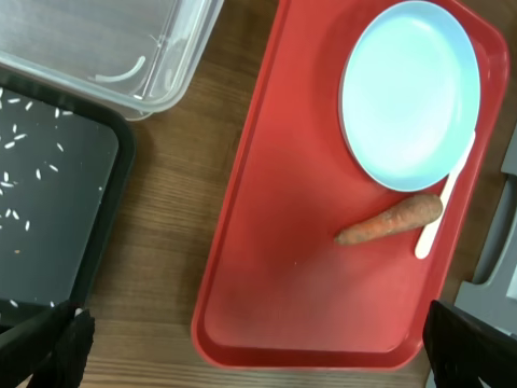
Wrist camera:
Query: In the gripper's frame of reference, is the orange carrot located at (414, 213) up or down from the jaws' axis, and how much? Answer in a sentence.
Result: It's 0.102 meters down in the gripper's frame.
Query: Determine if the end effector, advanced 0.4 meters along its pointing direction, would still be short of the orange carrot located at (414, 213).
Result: no
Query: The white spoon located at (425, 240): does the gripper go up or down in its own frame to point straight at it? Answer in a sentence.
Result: Move the gripper down.
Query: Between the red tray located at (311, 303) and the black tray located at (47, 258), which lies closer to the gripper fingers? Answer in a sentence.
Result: The black tray is closer.
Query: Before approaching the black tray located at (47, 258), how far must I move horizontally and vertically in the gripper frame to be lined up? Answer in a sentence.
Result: It's 0.155 meters to the left and 0.083 meters down in the gripper's frame.
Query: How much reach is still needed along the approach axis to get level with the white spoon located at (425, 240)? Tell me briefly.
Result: About 0.268 meters along the axis.
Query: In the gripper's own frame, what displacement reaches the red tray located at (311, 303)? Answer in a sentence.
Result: In the tool frame, the offset from the fingertips to the red tray located at (311, 303) is 0.056 meters to the right, 0.187 meters down and 0.205 meters forward.
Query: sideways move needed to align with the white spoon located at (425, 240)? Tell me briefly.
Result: Roughly 0.194 meters to the right.
